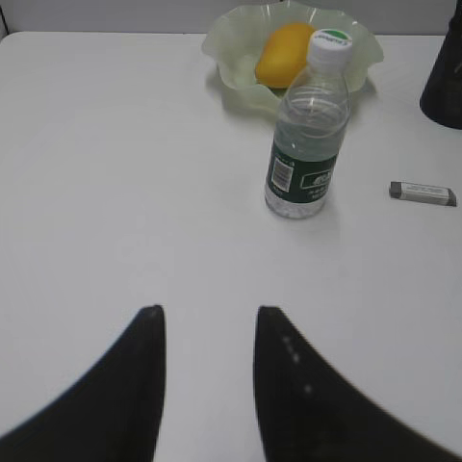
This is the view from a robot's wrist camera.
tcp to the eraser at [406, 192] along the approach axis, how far 0.35 metres
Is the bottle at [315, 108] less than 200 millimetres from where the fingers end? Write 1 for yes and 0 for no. 0
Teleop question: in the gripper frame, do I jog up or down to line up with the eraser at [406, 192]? Down
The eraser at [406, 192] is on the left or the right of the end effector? Right
